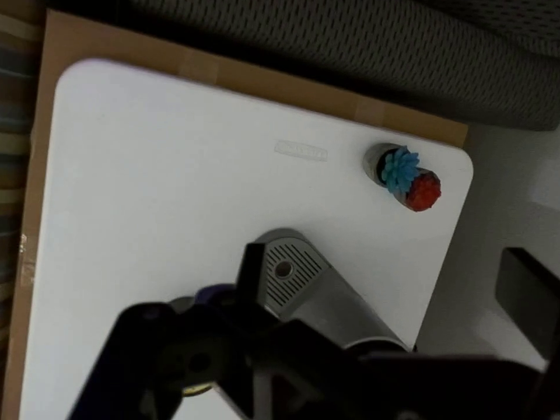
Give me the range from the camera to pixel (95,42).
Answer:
About 52.4 cm
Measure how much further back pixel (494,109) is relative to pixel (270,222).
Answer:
About 13.3 cm
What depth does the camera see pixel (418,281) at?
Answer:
About 71.6 cm
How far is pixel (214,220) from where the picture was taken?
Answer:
About 58.7 cm
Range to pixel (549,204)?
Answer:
About 77.7 cm
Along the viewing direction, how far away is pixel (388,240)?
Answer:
About 67.4 cm
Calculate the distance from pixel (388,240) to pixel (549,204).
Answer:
About 35.3 cm
